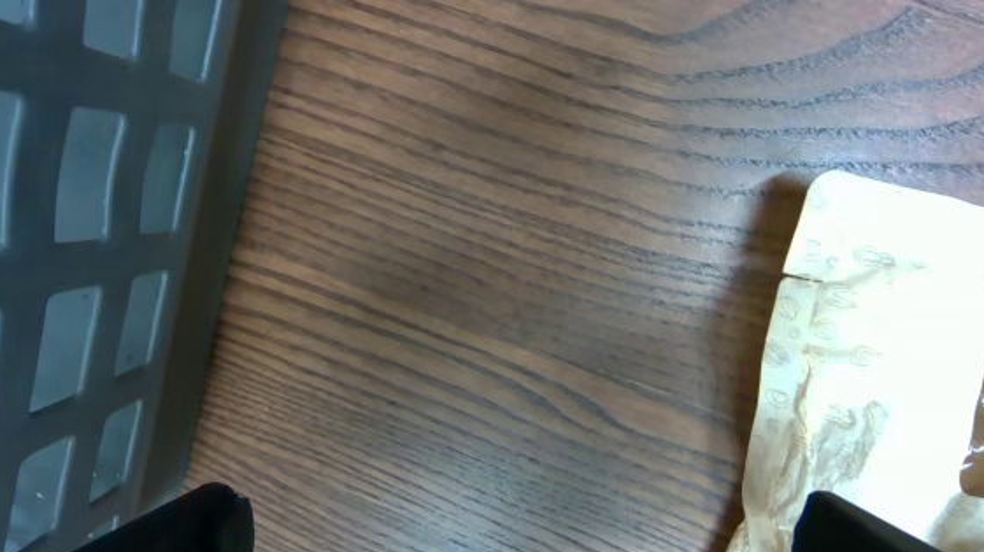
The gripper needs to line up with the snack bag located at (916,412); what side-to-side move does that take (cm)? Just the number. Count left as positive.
-9
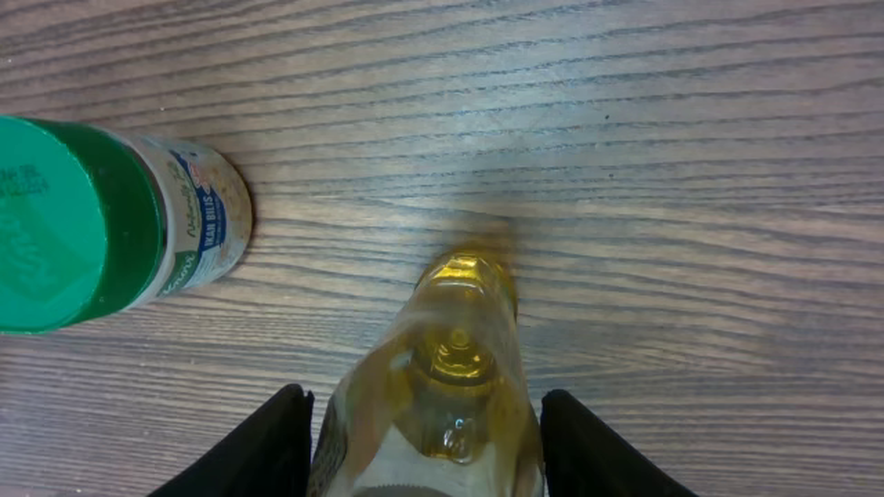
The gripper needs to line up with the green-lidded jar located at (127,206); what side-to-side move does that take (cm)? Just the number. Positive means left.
9
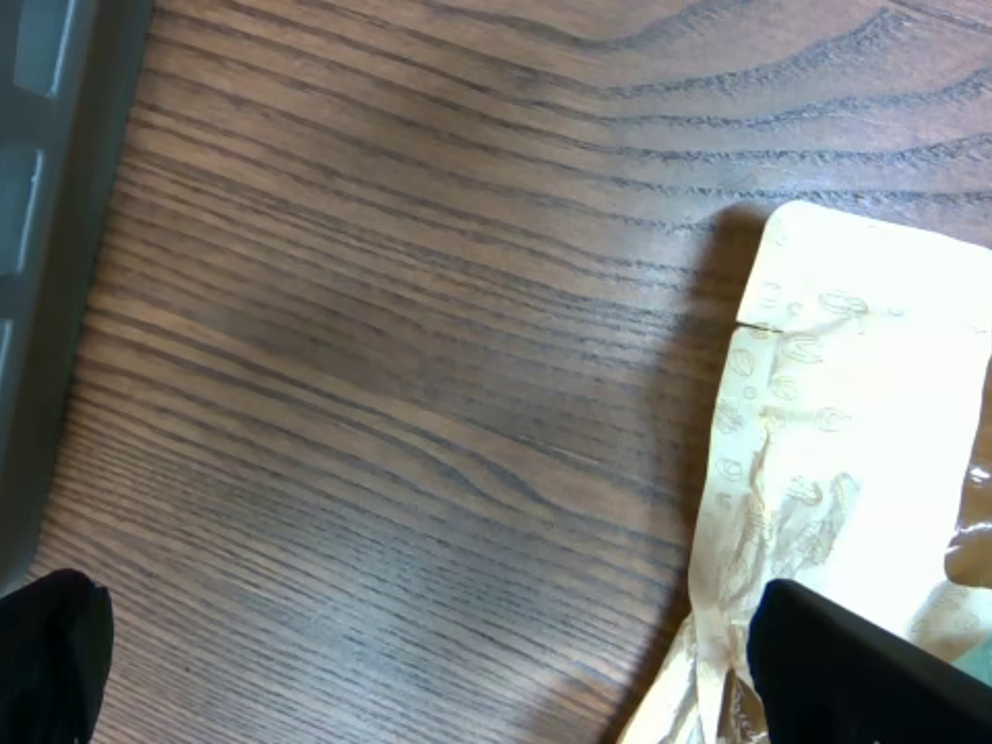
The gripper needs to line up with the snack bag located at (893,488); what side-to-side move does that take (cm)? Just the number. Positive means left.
-9
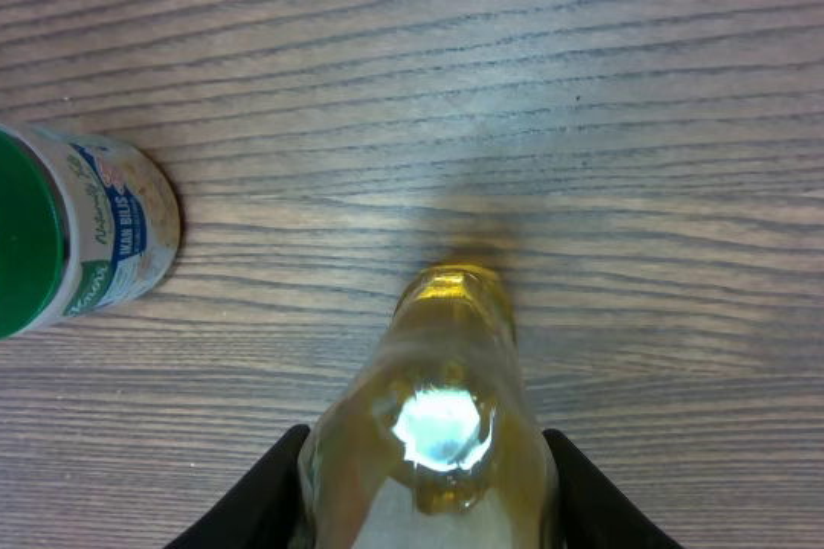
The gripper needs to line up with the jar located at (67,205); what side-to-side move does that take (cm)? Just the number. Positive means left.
11
